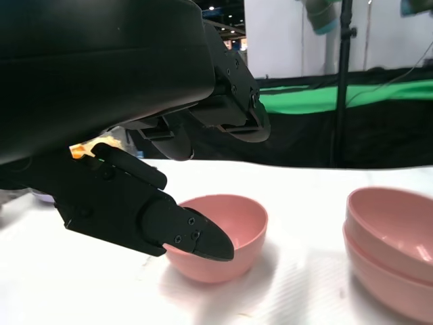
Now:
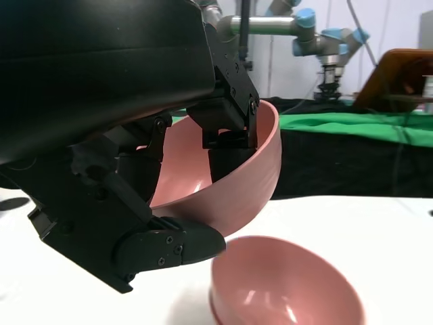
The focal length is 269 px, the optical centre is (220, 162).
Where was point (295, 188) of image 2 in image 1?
[402, 163]
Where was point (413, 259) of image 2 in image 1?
out of view
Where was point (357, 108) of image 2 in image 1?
out of view
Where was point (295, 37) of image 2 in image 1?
out of view
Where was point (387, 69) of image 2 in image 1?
out of view
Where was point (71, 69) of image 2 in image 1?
on the gripper
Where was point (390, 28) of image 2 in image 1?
out of view
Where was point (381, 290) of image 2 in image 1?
out of view
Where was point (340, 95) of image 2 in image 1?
out of view
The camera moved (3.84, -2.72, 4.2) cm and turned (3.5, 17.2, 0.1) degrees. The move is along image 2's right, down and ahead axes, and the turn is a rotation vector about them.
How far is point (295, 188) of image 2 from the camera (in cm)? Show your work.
Match in image 1: (402, 163)
Lens distortion: small
With the camera's turn undone = (402, 163) rotated by (-3.5, -17.2, -0.1) degrees = (302, 178)
Disparity in y = 178 − 188 = -10 px
Pixels from centre = 178 − 162 = 16 px
Depth = (focal length × move down − pixels from centre × move ahead) ÷ disparity = (269 × (-2.72) − 16 × 4.2) ÷ (-10) = (-731.68 − 67.2) ÷ (-10) = -798.88 ÷ (-10) = 79.9 cm
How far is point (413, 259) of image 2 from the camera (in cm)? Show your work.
Match in image 1: out of view, so can't triangulate
Estimated depth ≈ 34.9 cm
